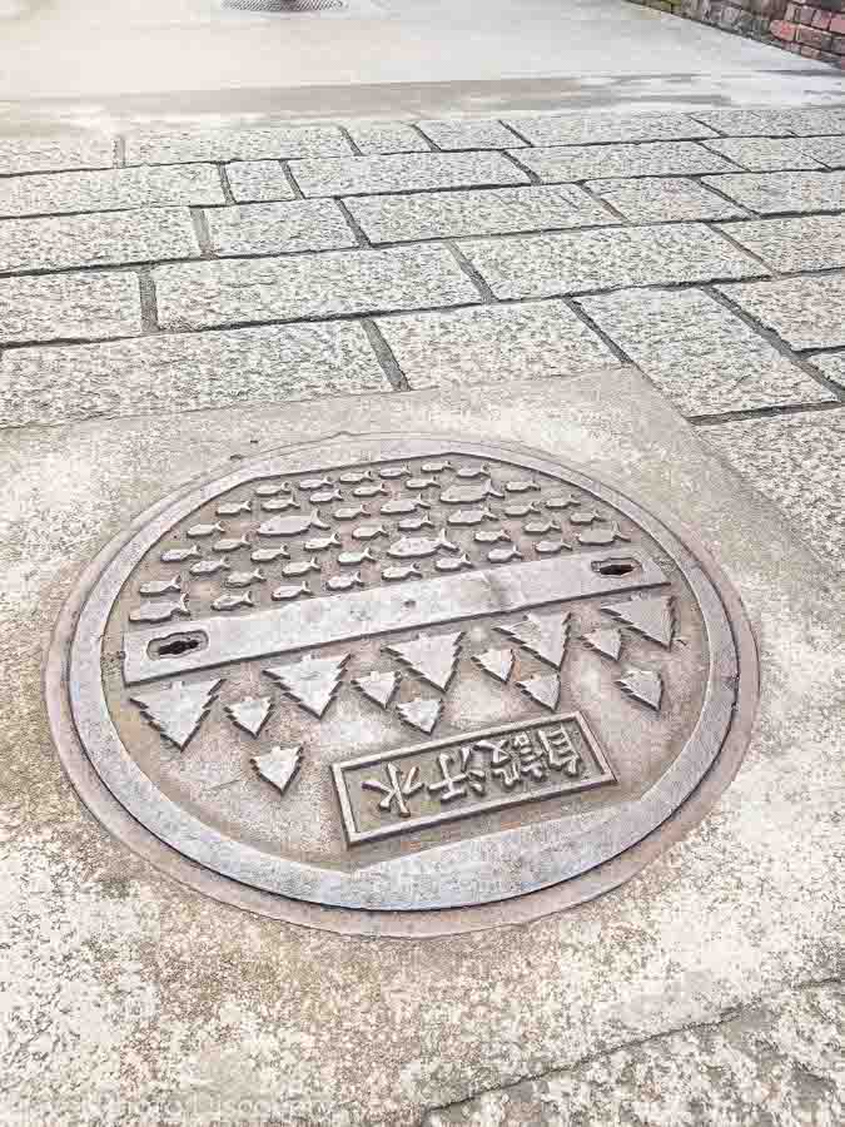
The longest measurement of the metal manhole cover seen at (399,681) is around 0.73 m.
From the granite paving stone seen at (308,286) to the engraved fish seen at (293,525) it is 0.75 m.
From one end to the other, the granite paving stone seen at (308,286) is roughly 0.51 m.
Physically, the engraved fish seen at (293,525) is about 0.08 m in length.
